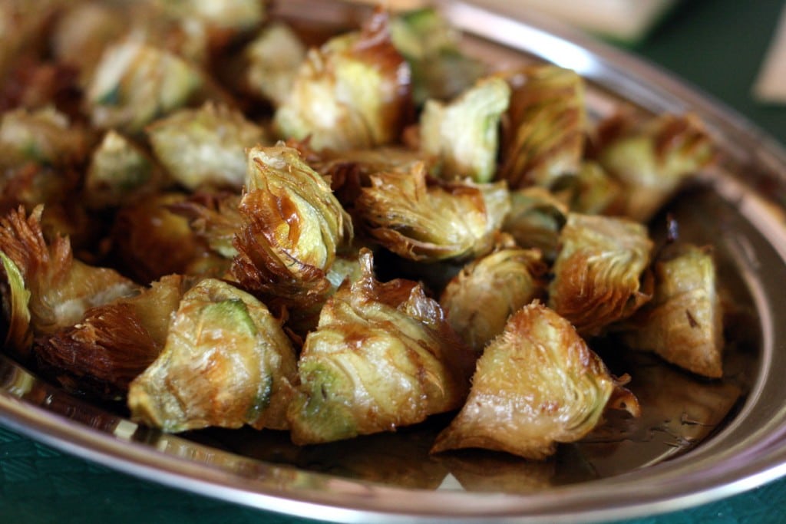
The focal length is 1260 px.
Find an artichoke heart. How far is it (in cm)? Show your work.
Pixel: (533, 390)
Edges: (431, 449), (596, 355)
Size in pixels = √((596 - 431)² + (449 - 355)²) = 190 px
Real size ≈ 4.4 cm
Distance = focal length × real size / size in pixels = 1260 × 4.4 / 190 = 29.2 cm
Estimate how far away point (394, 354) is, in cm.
29.2
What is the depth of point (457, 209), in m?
0.328
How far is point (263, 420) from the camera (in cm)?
29.4
